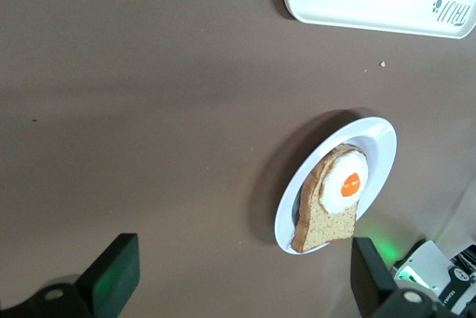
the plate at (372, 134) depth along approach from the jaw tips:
311 mm
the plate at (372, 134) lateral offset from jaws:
145 mm to the right
